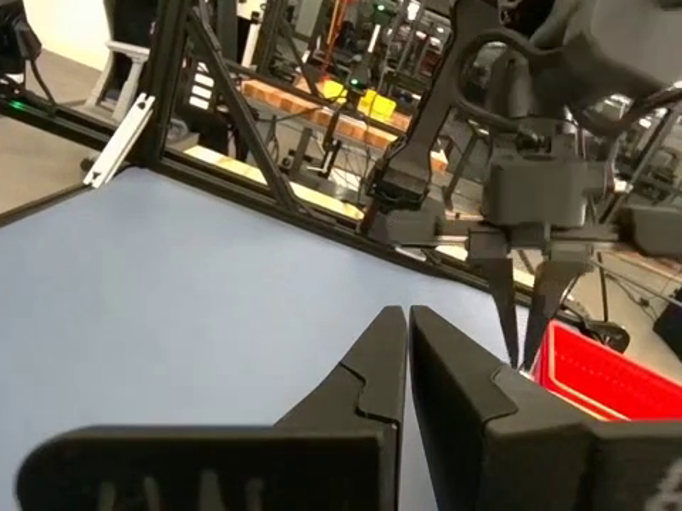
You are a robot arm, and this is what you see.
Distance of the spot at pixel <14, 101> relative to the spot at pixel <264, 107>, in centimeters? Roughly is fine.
Looks like 100 cm.
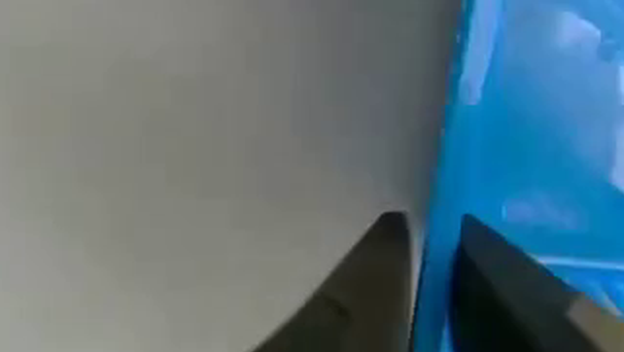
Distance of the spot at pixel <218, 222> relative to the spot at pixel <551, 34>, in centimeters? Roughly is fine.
Looks like 10 cm.
